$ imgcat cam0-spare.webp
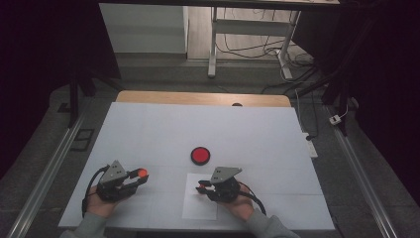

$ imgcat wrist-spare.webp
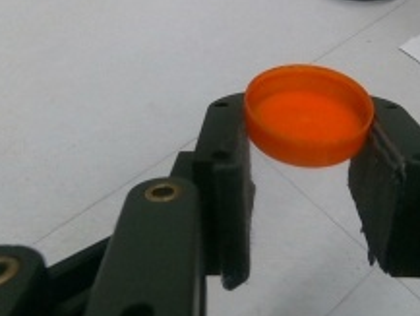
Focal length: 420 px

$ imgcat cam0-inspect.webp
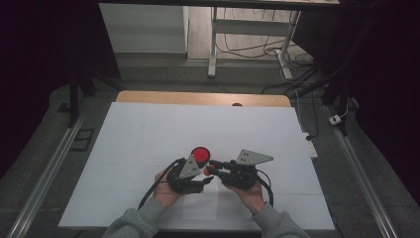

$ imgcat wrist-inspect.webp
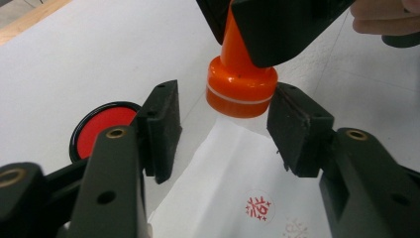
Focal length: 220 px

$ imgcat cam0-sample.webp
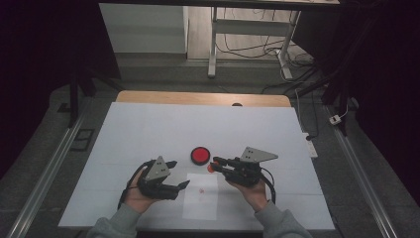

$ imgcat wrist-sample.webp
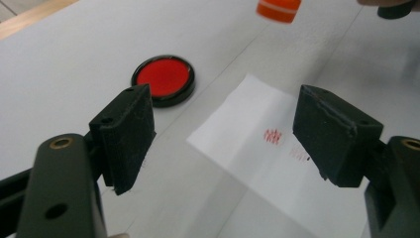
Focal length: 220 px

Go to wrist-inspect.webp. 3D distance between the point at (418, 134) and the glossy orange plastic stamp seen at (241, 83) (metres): 0.176
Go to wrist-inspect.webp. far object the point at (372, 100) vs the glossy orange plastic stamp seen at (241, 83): point at (372, 100)
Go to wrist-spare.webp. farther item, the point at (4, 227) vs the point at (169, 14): point at (169, 14)
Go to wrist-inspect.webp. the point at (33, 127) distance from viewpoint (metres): 0.206
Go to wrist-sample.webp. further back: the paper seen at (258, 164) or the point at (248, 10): point at (248, 10)
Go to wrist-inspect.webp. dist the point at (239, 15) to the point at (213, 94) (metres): 0.032
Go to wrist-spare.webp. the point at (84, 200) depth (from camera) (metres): 0.177
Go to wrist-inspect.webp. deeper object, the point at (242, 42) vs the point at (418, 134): point at (418, 134)
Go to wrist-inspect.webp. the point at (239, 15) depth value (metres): 0.055
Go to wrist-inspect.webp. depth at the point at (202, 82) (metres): 0.217
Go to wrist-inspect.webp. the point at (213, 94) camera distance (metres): 0.081
